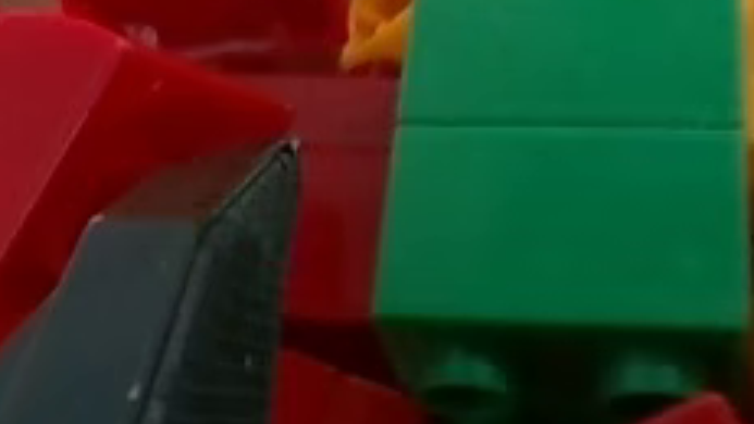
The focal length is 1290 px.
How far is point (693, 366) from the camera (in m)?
0.100
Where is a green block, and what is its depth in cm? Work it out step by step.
Location: (517, 40)
Edge pixels: (409, 45), (739, 45)
Apparent span = 739 - 409 = 330 px
Actual span ≈ 2.9 cm
Depth = focal length · actual span / apparent span = 1290 · 2.9 / 330 = 11.3 cm
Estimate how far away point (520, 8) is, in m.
0.117
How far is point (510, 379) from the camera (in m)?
0.106
